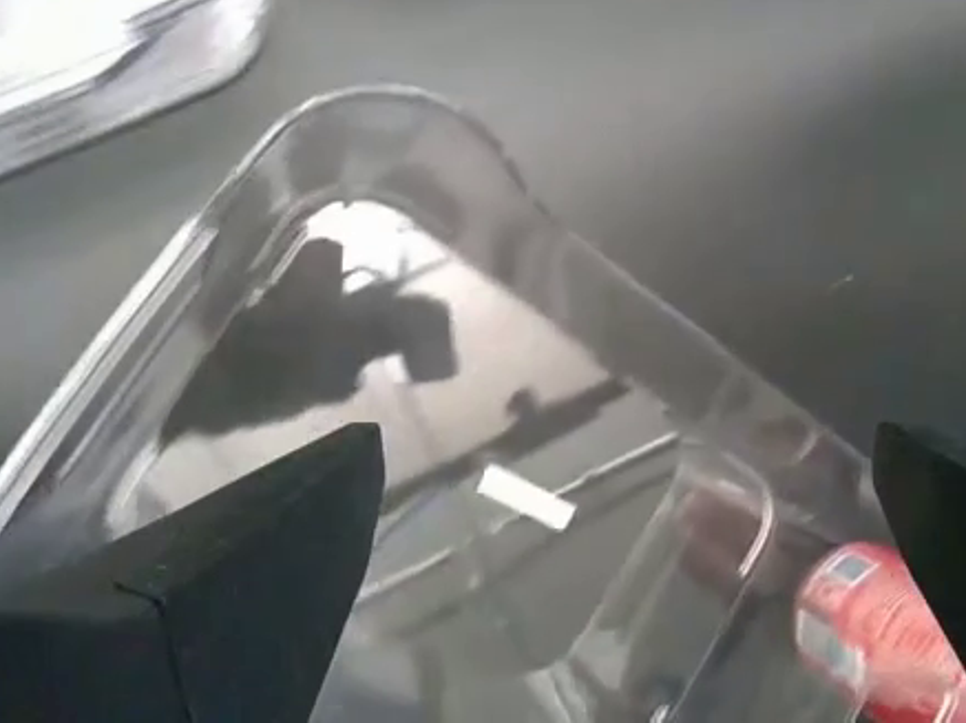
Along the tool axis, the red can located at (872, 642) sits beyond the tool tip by 4.6 in.
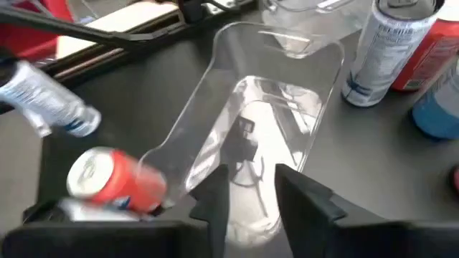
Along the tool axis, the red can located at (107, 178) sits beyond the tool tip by 4.7 in.
